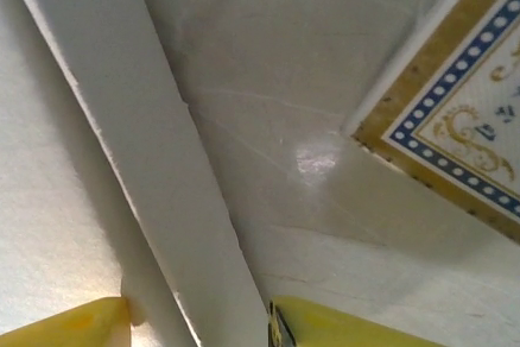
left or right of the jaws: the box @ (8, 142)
left
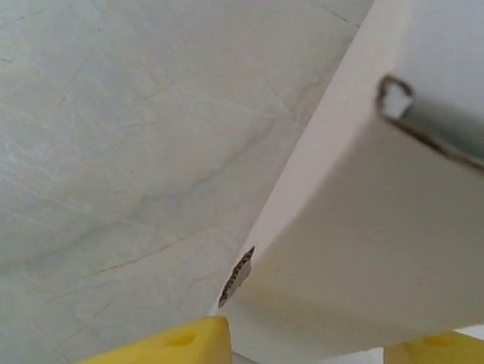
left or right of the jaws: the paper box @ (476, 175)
right
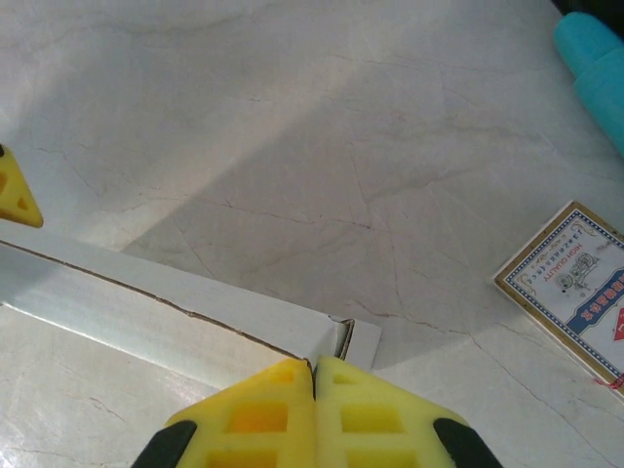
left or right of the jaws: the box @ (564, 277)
right
